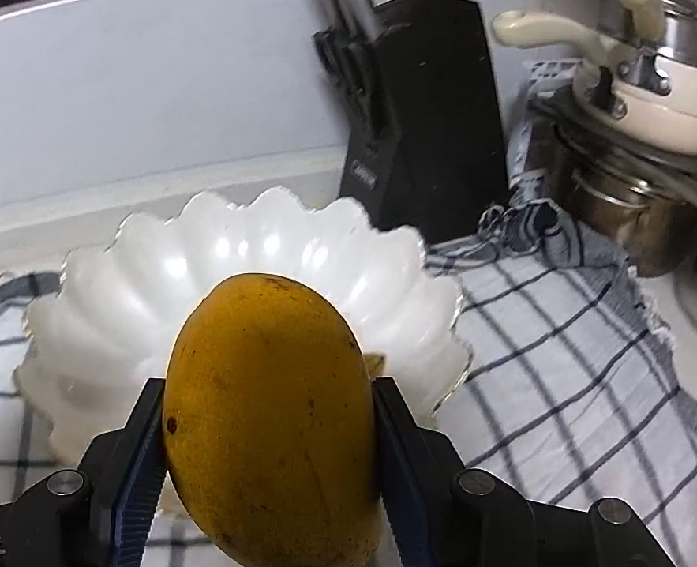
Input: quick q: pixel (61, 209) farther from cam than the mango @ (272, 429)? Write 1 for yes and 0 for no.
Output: 1
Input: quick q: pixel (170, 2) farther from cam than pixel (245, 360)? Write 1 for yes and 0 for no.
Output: 1
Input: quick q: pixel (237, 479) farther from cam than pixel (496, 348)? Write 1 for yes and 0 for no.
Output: 0
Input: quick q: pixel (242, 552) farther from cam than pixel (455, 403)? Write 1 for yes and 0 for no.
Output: 0
